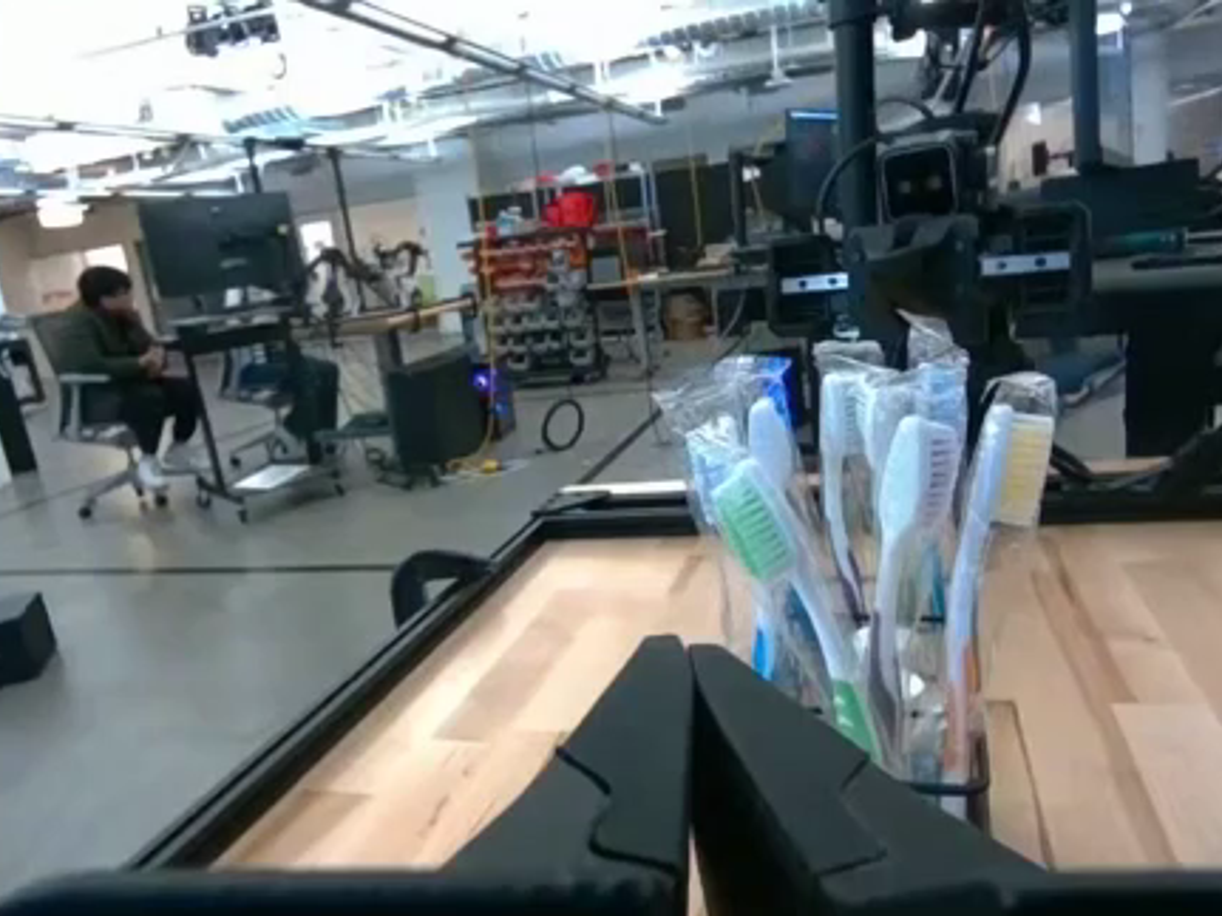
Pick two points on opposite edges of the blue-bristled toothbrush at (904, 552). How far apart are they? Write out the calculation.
Physical size ≈ 7.9 cm
Opposite edges: (877, 705), (929, 421)
Apparent size = √((929 - 877)² + (705 - 421)²) = 289 px
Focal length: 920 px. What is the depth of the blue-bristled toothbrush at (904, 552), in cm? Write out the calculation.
Depth = focal length × physical size / apparent size = 920 × 7.9 / 289 = 25.1 cm
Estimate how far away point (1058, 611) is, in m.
0.549
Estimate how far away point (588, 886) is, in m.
0.036
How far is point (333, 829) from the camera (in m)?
0.442
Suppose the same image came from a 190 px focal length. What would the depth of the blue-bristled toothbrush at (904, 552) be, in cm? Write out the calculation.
Depth = focal length × physical size / apparent size = 190 × 7.9 / 289 = 5.2 cm
